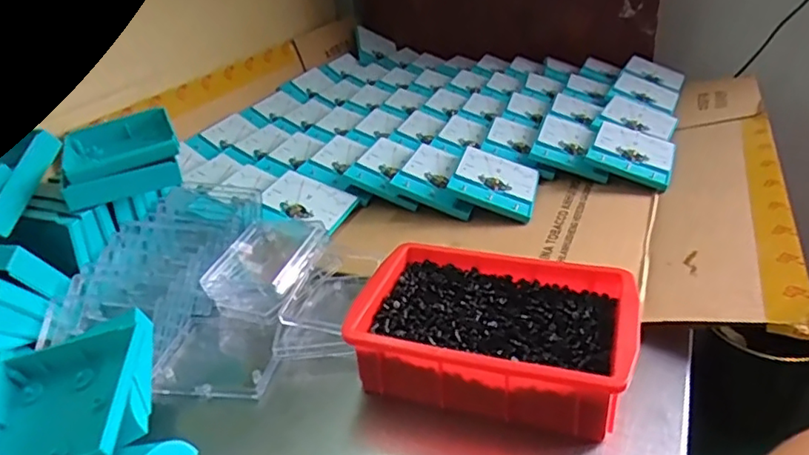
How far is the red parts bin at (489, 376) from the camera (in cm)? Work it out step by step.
Edges: (354, 300), (637, 361)
Real size ≈ 22.7 cm
Size in the image = √((637 − 354)² + (361 − 300)²) = 289 px
Focal length ≈ 590 px
Depth = focal length × real size / size in the image = 590 × 22.7 / 289 = 46.3 cm
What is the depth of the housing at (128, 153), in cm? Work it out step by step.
Edges: (60, 174), (179, 143)
Real size ≈ 12.3 cm
Size in the image = √((179 − 60)² + (174 − 143)²) = 123 px
Depth = focal length × real size / size in the image = 590 × 12.3 / 123 = 59.0 cm
